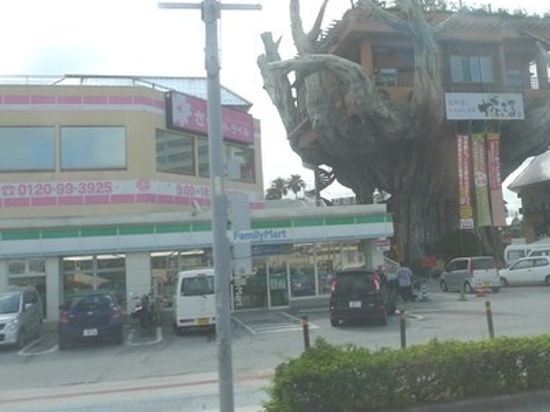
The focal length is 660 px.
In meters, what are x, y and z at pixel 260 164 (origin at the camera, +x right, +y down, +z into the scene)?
(-0.69, -1.99, 32.02)

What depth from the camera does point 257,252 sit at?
25919mm

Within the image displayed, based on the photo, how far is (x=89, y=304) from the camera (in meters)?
18.8

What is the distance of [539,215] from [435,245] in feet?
53.5

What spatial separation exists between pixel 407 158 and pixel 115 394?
3589 cm

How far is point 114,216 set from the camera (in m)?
24.2

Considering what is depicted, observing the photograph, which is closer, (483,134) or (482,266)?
(482,266)

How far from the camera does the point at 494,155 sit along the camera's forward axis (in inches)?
1661

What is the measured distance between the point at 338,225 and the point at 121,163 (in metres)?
8.94

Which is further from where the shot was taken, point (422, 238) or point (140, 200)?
point (422, 238)

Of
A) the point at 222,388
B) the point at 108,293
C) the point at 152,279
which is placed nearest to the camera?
the point at 222,388

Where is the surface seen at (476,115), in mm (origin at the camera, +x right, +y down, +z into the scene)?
(12778, -5715, 41031)

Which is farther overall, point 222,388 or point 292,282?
point 292,282

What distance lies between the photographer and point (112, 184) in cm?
2596

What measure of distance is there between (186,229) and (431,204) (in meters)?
25.6

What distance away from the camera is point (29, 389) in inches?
546

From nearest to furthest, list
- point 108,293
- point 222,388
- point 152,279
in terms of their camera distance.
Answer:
point 222,388, point 108,293, point 152,279

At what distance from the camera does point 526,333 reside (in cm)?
1580

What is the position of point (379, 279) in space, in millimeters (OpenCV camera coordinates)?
(3403, 2398, 21404)

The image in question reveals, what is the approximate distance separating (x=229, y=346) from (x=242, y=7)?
175 inches

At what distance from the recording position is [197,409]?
33.6 feet

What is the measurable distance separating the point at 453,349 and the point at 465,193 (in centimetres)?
3379

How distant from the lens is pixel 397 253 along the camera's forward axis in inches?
1767
